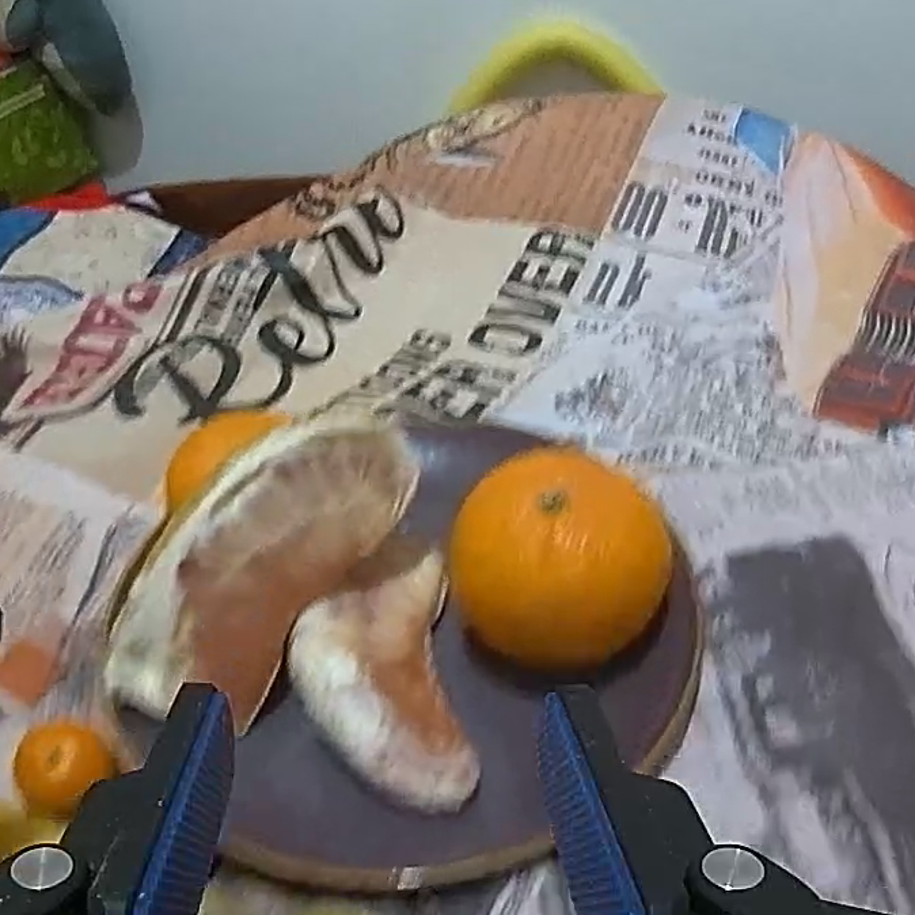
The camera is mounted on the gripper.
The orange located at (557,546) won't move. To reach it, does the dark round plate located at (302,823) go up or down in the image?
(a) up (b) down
(a)
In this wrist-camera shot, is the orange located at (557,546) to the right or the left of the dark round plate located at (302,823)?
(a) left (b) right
(b)
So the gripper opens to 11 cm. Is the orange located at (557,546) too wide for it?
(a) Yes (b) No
(b)
